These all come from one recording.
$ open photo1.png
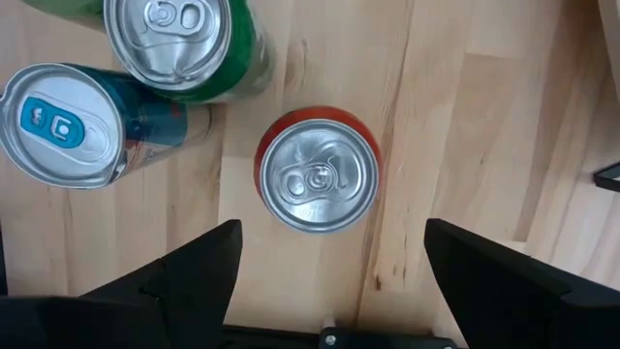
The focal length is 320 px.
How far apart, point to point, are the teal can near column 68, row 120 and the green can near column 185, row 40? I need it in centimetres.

5.8 cm

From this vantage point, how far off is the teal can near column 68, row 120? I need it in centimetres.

12.6 cm

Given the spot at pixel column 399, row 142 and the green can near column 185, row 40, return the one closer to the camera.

the green can near column 185, row 40

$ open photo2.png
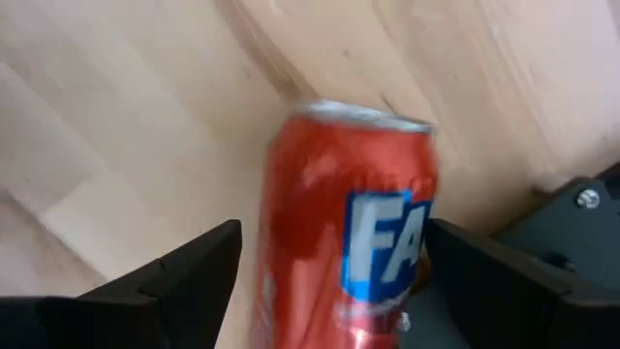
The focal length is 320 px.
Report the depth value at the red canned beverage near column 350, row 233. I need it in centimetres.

10.3 cm

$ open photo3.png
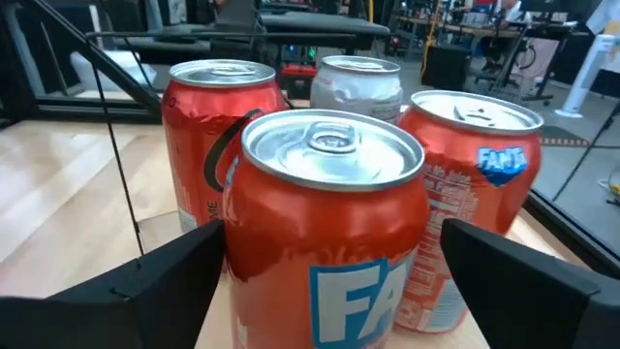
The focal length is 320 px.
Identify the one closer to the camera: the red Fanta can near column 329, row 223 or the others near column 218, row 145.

the red Fanta can

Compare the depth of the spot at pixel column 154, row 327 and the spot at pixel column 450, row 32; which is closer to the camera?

the spot at pixel column 154, row 327

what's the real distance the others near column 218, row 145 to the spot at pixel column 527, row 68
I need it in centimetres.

416.4 cm

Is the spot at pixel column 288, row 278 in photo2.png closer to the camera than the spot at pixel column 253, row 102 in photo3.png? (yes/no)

yes

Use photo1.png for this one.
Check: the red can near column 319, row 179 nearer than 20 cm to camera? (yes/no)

yes

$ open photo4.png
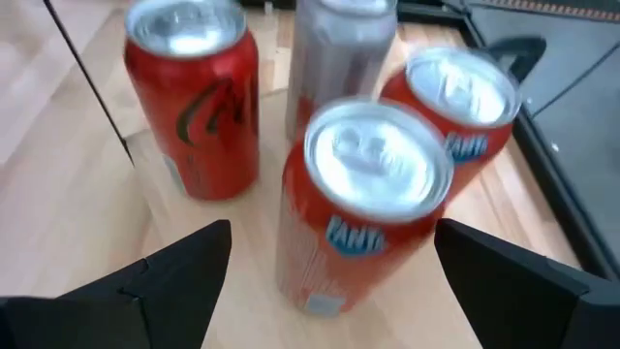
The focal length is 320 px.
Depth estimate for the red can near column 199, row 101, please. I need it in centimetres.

14.9 cm

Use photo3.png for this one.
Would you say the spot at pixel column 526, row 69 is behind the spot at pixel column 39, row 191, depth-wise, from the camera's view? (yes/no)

yes

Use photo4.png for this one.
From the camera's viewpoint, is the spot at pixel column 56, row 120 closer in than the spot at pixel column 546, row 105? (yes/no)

yes

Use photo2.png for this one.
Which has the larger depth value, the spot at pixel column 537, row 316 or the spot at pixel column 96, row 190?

the spot at pixel column 96, row 190

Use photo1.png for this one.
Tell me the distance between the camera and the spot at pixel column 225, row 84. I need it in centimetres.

14.8 cm

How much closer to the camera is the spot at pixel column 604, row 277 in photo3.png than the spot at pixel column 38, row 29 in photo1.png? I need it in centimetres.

17.6 cm

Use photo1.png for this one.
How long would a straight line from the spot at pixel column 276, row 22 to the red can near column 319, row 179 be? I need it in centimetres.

15.8 cm

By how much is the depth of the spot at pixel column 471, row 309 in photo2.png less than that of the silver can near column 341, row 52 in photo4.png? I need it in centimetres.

10.2 cm

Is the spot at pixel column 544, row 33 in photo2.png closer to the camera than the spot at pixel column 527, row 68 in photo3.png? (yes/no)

yes

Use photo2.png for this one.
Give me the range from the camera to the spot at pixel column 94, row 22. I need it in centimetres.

13.3 cm

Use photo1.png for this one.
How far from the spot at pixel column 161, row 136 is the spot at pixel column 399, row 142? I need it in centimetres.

18.0 cm

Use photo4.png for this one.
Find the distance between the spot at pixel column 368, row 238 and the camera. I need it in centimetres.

10.3 cm

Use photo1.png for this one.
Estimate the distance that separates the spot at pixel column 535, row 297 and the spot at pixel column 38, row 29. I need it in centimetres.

33.9 cm

